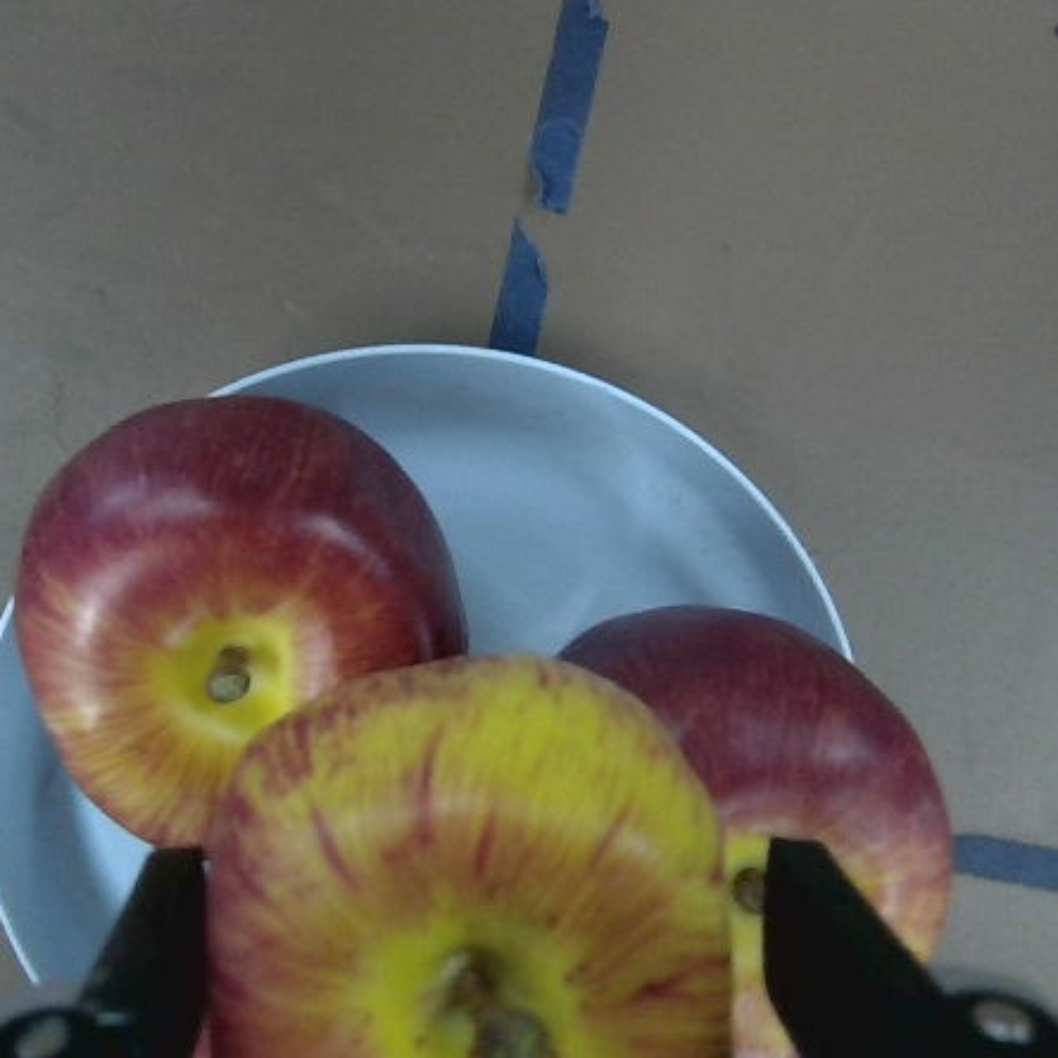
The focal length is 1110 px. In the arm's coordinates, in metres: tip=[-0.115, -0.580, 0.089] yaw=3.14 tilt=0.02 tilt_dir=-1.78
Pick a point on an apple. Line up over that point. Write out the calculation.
Apple: pixel (467, 835)
Spot straight below the gripper: (480, 885)
Gap right in the picture ~ -0.004 m
Gap up in the picture ~ 0.024 m
Picture right, in the arm's axes = (cos(yaw), sin(yaw)) = (cos(3.14), sin(3.14)) = (-1.000, 0.002)
Picture up, in the arm's axes = (-sin(yaw), cos(yaw)) = (-0.002, -1.000)
Move = gap right * picture right + gap up * picture up = -0.004 * (-1.000, 0.002) + 0.024 * (-0.002, -1.000) = (0.004, -0.024) m
New position = tip + move = (-0.115, -0.580) + (0.004, -0.024) = (-0.111, -0.604) m
Distance to move = sqrt(0.004**2 + (-0.024)**2) = 0.024 m
Lined up before moving (within 0.02 m)? 0.024 >= 0.02, so no
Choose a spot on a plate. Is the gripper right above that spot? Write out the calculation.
Plate: pixel (586, 476)
Spot straight below the gripper: (480, 885)
Gap right in the picture ~ 0.028 m
Gap up in the picture ~ 0.053 m
Picture right, in the arm's axes = (cos(yaw), sin(yaw)) = (cos(3.14), sin(3.14)) = (-1.000, 0.002)
Picture up, in the arm's axes = (-sin(yaw), cos(yaw)) = (-0.002, -1.000)
Move = gap right * picture right + gap up * picture up = 0.028 * (-1.000, 0.002) + 0.053 * (-0.002, -1.000) = (-0.028, -0.053) m
New position = tip + move = (-0.115, -0.580) + (-0.028, -0.053) = (-0.143, -0.633) m
Distance to move = sqrt((-0.028)**2 + (-0.053)**2) = 0.060 m
Lined up (within 0.02 m)? 0.060 >= 0.02, so no
